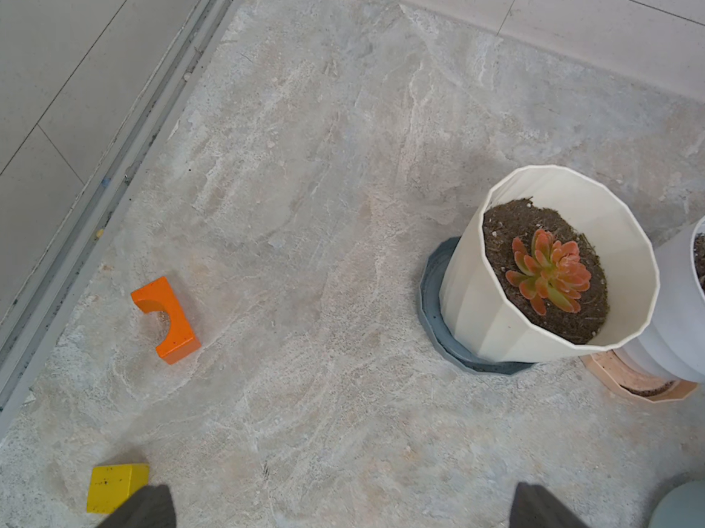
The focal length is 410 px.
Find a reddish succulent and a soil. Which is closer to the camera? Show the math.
Reddish succulent: at (556, 276), depth ≈ 30.7 cm
Soil: at (512, 221), depth ≈ 33.9 cm
Comparison: 30.7 < 33.9
Closer: reddish succulent
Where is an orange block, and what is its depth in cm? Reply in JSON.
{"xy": [152, 297], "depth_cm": 33.2}
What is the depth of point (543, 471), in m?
0.355
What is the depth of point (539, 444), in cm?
36.2
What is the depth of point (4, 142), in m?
0.328
